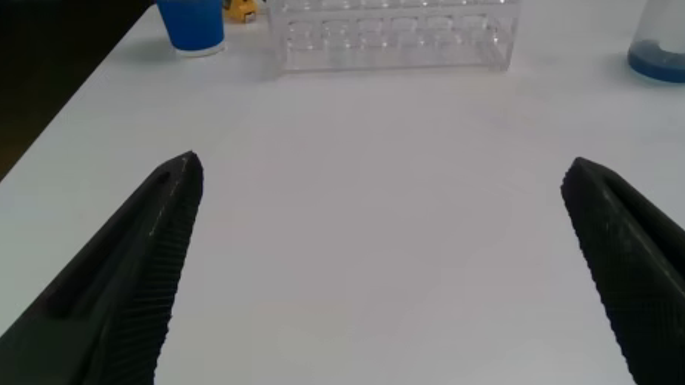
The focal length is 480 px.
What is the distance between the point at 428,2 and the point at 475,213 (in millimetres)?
234

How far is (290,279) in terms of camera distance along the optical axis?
28.6cm

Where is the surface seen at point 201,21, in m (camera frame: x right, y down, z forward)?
(-0.148, -0.180, 0.499)

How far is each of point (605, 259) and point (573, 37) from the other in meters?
0.508

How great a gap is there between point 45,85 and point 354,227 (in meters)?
2.289

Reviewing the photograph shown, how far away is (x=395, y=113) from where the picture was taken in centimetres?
42.2

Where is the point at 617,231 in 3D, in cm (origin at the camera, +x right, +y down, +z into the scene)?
(5.4, 0.8, 9.4)

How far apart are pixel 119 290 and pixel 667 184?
0.378 meters

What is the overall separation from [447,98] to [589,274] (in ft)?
0.699

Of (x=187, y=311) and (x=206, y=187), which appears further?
(x=206, y=187)

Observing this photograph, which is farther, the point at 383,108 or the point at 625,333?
the point at 383,108

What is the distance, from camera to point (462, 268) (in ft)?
0.946

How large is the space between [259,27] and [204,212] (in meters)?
0.329

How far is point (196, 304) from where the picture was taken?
0.275 metres

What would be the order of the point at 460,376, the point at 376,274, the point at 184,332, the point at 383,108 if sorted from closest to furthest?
1. the point at 460,376
2. the point at 184,332
3. the point at 376,274
4. the point at 383,108

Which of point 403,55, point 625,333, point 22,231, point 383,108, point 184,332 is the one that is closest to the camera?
point 625,333

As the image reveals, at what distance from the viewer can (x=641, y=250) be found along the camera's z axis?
8.7 centimetres

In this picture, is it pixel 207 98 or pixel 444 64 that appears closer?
pixel 207 98

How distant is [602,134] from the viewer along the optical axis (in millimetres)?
391

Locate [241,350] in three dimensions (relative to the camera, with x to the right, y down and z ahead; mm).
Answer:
(-53, 83, 251)

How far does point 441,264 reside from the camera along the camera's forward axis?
0.292 metres

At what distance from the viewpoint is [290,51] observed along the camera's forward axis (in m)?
0.478

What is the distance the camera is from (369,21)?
0.454 metres
